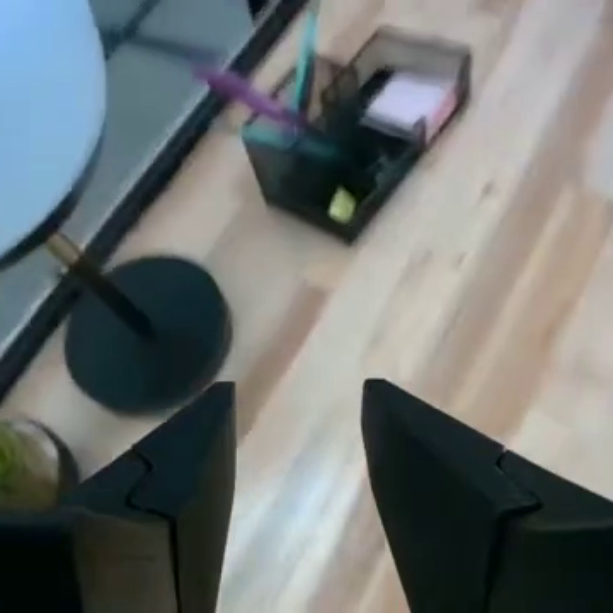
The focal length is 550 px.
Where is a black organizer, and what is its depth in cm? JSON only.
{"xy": [356, 159], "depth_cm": 51.6}
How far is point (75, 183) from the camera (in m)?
0.262
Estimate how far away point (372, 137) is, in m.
0.520
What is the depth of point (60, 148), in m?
0.254
